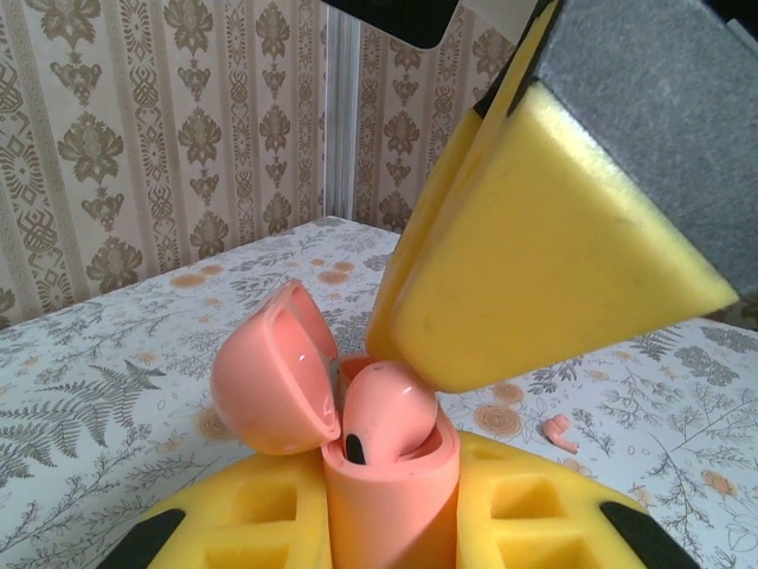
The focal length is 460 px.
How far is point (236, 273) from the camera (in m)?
0.60
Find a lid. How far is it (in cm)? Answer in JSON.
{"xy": [271, 372], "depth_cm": 6.6}
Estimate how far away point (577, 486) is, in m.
0.07
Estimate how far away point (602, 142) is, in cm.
5.3
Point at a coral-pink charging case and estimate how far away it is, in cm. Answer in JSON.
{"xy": [392, 491], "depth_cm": 6.4}
